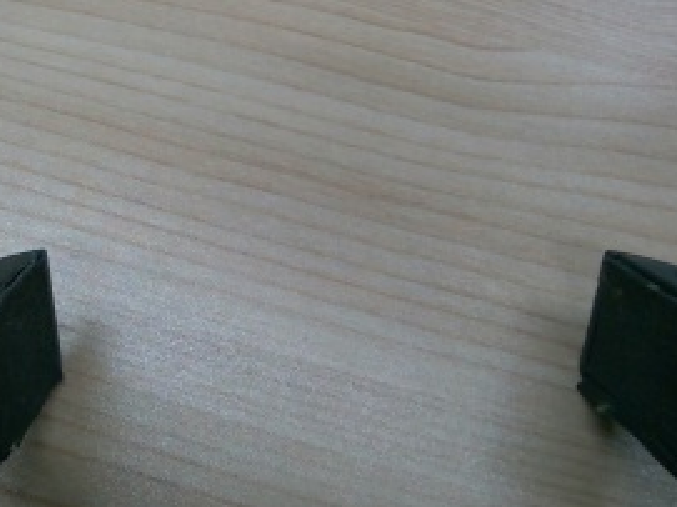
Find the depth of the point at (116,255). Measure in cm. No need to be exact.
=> 10 cm
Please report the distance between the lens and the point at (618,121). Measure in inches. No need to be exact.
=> 5 in
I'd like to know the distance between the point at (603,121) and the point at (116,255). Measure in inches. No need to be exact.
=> 4 in
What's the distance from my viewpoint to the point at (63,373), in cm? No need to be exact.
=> 9 cm
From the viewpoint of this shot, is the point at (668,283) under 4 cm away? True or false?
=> false
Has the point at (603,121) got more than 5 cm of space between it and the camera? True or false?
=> true
